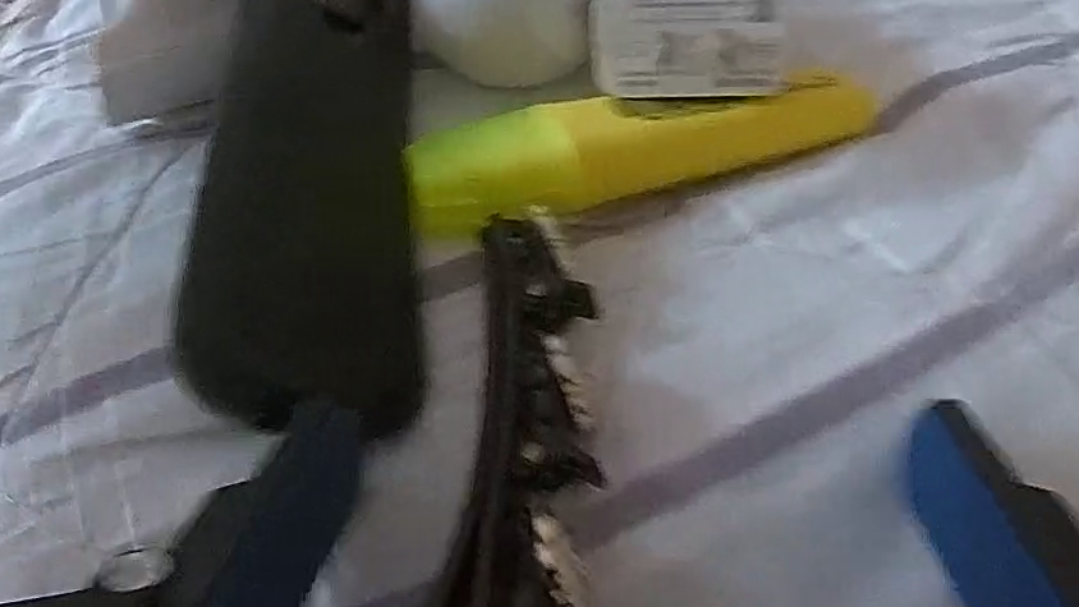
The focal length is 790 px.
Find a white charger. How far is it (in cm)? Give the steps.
Position in the image: (689, 30)
Opposite edges: (591, 30), (785, 30)
Size in the image = 785 - 591 = 194 px
Actual size: about 3.9 cm
Depth = focal length * actual size / size in the image = 790 * 3.9 / 194 = 15.9 cm
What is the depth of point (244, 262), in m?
0.113
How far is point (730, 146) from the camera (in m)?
0.158
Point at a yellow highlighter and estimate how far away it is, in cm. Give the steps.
Position in the image: (644, 143)
Opposite edges: (634, 100), (653, 196)
Size in the image = sqrt((653 - 634)^2 + (196 - 100)^2) = 98 px
Actual size: about 2.0 cm
Depth = focal length * actual size / size in the image = 790 * 2.0 / 98 = 16.1 cm
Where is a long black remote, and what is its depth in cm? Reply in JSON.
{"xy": [304, 168], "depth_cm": 12.9}
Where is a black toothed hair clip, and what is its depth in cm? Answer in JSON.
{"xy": [523, 451], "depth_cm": 11.0}
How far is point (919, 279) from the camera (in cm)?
14.3
